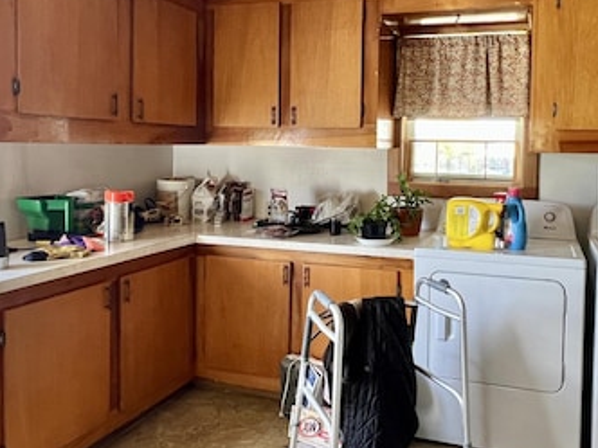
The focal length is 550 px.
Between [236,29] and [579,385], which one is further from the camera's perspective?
[236,29]

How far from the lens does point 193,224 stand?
337 cm

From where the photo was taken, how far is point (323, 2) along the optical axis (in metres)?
2.87

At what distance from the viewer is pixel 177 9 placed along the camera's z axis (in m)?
3.00

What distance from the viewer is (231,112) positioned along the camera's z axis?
3.21 metres

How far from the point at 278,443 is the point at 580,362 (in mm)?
1375

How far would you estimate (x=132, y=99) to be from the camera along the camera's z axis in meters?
2.78

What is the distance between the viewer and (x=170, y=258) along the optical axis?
2885 millimetres

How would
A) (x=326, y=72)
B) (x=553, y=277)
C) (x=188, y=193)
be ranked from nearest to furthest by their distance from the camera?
1. (x=553, y=277)
2. (x=326, y=72)
3. (x=188, y=193)

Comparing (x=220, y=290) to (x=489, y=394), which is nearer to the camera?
(x=489, y=394)

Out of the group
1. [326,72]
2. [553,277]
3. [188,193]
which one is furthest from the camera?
[188,193]

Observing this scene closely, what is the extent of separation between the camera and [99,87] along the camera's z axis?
258cm

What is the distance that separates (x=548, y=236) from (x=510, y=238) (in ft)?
1.34

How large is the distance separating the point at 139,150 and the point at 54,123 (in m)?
1.07

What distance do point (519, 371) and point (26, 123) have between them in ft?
7.29

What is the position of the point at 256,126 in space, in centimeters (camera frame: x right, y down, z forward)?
(-23, -56, 316)

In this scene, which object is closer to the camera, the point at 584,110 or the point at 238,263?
the point at 584,110

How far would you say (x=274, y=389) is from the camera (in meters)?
2.99

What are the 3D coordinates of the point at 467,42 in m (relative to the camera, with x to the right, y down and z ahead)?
(0.92, -1.00, 2.85)

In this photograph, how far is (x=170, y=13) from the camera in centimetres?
295

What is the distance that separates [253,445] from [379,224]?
1.16 m

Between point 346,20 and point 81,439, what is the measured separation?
2267mm

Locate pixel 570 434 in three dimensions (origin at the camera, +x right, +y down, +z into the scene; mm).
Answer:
(1133, 874, 2253)
